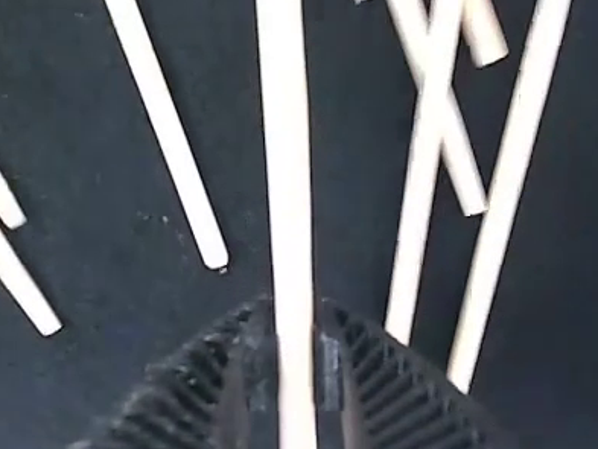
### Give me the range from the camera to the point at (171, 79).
0.162 metres

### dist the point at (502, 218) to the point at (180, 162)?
0.081 metres

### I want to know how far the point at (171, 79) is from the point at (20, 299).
0.062 metres

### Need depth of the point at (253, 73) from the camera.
0.163 metres

